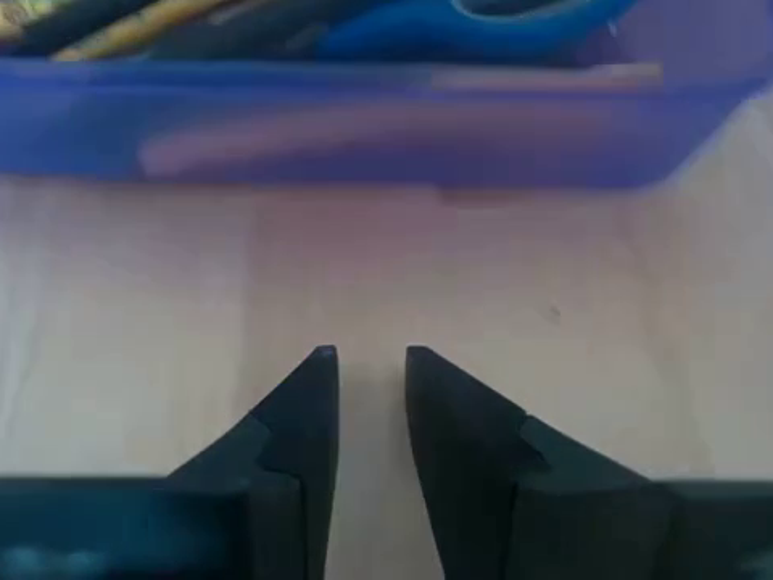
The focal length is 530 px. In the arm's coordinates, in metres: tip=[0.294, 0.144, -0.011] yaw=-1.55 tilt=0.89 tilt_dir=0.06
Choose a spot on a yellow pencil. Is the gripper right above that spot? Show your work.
Yellow pencil: pixel (140, 26)
Where the gripper would land: (378, 385)
Offset right in the picture ~ -0.057 m
Offset up in the picture ~ 0.087 m
Picture right, in the arm's axes = (cos(yaw), sin(yaw)) = (cos(-1.55), sin(-1.55)) = (0.021, -1.000)
Picture up, in the arm's axes = (-sin(yaw), cos(yaw)) = (1.000, 0.021)
Move = offset right * picture right + offset up * picture up = -0.057 * (0.021, -1.000) + 0.087 * (1.000, 0.021) = (0.086, 0.059) m
Goal = tip + move = (0.294, 0.144) + (0.086, 0.059) = (0.380, 0.203) m
Length of the move = sqrt(0.086**2 + 0.059**2) = 0.104 m
Lined up (within 0.02 m)? 0.104 >= 0.02, so no
